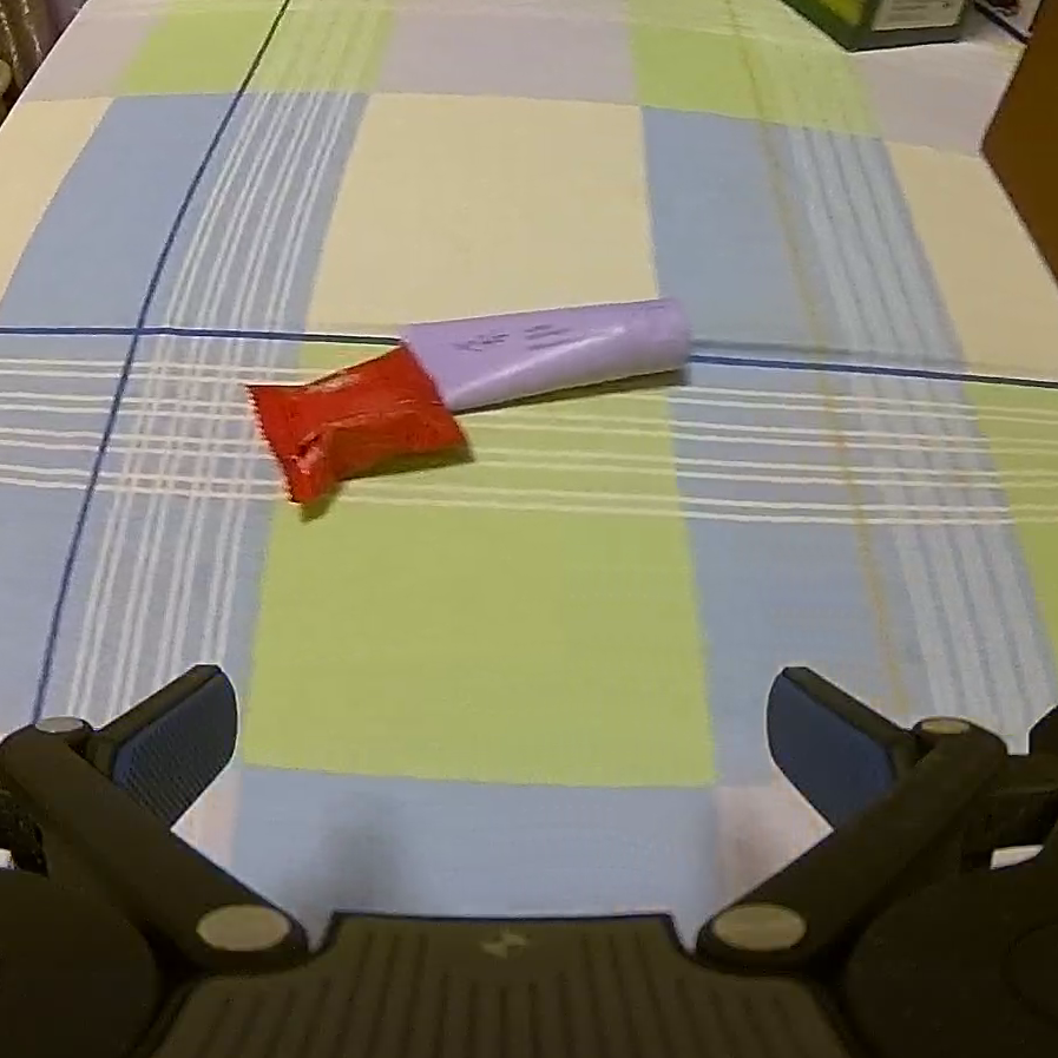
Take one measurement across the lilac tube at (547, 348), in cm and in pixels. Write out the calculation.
True size ≈ 3.2 cm
Edge pixels: (543, 312), (552, 391)
Apparent size = √((552 − 543)² + (391 − 312)²) = 80 px
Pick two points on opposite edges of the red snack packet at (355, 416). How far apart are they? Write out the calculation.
True size ≈ 6.2 cm
Edge pixels: (270, 448), (434, 387)
Apparent size = √((434 − 270)² + (448 − 387)²) = 175 px
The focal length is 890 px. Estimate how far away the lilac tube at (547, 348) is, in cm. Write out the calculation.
Distance from the camera = focal length × true size / apparent size = 890 × 3.2 / 80 = 35.6 cm
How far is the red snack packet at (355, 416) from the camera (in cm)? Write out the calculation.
Distance from the camera = focal length × true size / apparent size = 890 × 6.2 / 175 = 31.5 cm
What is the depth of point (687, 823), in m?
0.25
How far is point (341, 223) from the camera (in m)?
0.38
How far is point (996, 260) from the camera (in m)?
0.41
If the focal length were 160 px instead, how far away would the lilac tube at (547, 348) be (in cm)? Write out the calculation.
Distance from the camera = focal length × true size / apparent size = 160 × 3.2 / 80 = 6.4 cm
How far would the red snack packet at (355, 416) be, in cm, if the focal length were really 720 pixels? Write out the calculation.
Distance from the camera = focal length × true size / apparent size = 720 × 6.2 / 175 = 25.5 cm
